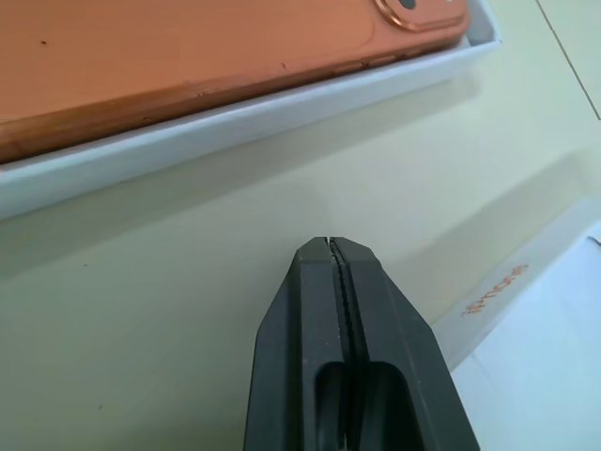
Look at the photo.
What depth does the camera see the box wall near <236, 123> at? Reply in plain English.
Along the camera's viewing axis, the box wall near <236, 123> is 93 mm out.
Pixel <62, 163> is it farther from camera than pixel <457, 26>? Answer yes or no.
no
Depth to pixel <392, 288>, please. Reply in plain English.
Looking through the camera, pixel <392, 288> is about 71 mm away.
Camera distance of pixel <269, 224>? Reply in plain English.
By my estimate, pixel <269, 224> is 103 mm from the camera.
